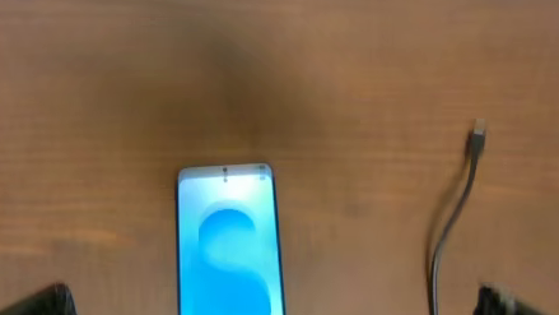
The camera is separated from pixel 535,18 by 405 mm.
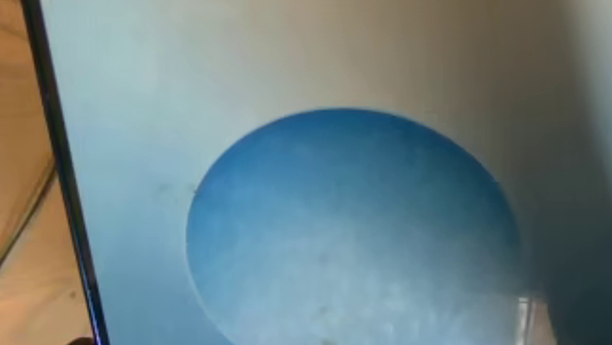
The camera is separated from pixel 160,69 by 75 mm.
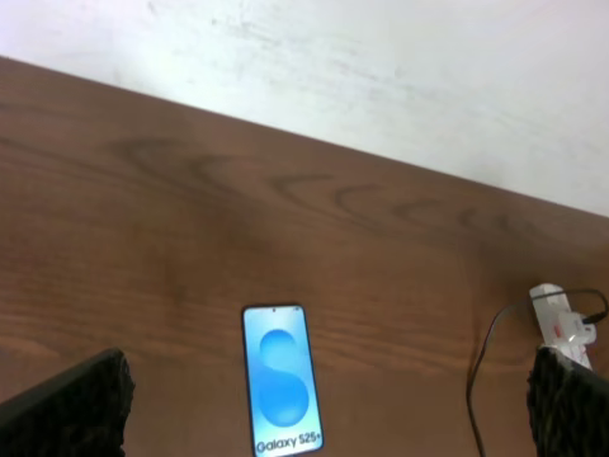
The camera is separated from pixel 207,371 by 436 mm.
